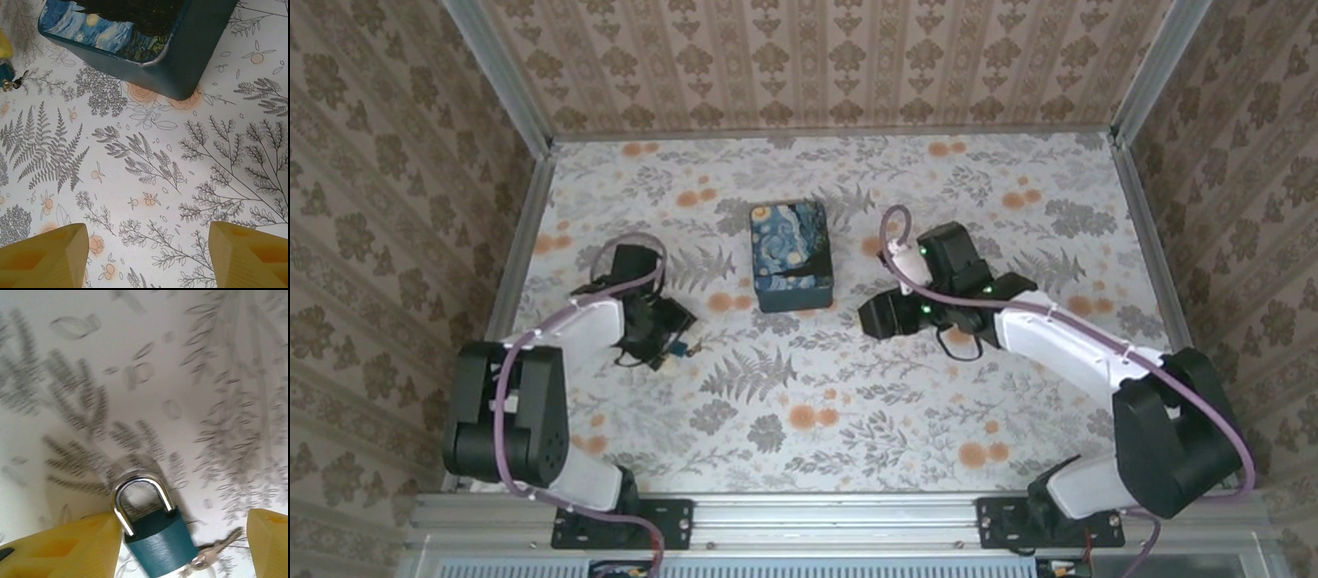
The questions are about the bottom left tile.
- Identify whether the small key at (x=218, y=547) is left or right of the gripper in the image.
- Going by the photo, right.
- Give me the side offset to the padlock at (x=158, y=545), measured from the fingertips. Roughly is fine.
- Just about 0.01 metres left.
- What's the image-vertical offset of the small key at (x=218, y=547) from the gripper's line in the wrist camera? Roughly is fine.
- Just 0.03 metres down.
